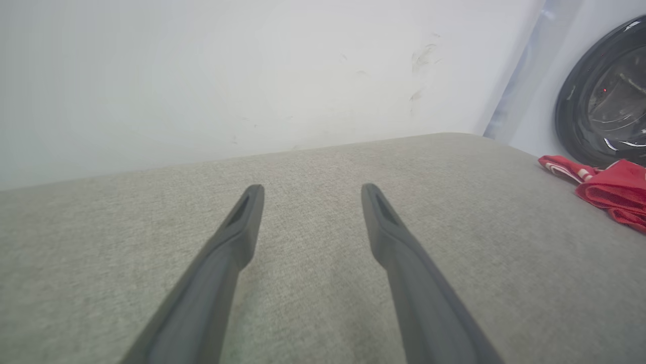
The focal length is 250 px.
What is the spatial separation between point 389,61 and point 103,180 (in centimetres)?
52.0

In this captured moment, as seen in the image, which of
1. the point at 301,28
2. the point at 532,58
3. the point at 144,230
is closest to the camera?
the point at 144,230

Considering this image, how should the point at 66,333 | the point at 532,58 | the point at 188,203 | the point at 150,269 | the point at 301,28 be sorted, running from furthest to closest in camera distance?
the point at 532,58 > the point at 301,28 > the point at 188,203 > the point at 150,269 > the point at 66,333

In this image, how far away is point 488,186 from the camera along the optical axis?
0.28 m

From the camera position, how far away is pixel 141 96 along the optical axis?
1.137 feet

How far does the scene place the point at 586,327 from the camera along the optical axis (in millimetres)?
136

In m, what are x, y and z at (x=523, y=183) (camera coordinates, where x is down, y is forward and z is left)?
(0.013, 0.310, -0.258)

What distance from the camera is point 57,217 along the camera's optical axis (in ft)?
0.53

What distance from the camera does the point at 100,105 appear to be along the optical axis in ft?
1.07

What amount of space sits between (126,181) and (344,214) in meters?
0.19

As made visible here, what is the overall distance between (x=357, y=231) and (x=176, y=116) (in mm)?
348

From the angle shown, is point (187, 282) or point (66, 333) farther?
point (66, 333)

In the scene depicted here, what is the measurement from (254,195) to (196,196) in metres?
0.13

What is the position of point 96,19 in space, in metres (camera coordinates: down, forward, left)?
(-0.185, 0.284, 0.271)

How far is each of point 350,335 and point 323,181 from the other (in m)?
0.15

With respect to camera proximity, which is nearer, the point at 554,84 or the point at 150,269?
the point at 150,269

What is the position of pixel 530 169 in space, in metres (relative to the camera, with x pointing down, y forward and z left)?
(-0.006, 0.366, -0.317)

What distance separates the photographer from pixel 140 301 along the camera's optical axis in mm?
118

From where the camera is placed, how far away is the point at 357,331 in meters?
0.12

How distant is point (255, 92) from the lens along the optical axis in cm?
43.3

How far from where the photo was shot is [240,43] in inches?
15.13

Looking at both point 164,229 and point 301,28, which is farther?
point 301,28

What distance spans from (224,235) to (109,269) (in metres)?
0.10
